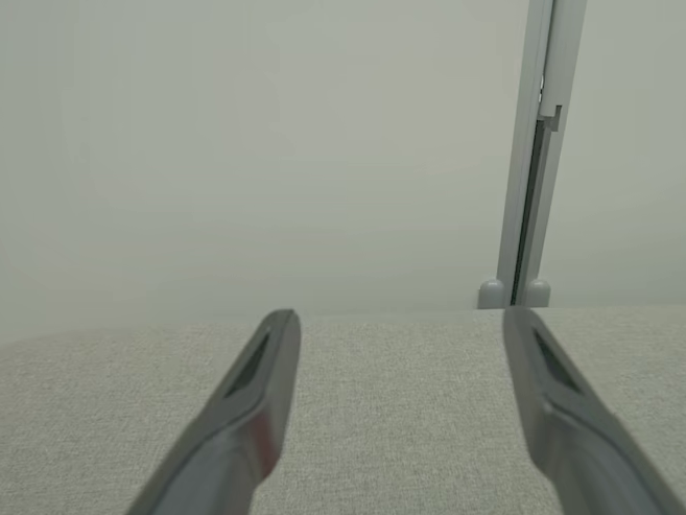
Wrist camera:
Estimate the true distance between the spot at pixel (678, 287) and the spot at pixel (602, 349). 0.530 metres
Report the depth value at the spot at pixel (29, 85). 0.678 metres
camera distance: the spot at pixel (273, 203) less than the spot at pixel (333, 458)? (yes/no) no
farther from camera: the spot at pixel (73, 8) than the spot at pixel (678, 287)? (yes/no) no
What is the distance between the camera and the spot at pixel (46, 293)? 0.792 metres
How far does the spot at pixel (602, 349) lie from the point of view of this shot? 0.377 metres
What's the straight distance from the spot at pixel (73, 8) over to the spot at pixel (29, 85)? 0.110 metres
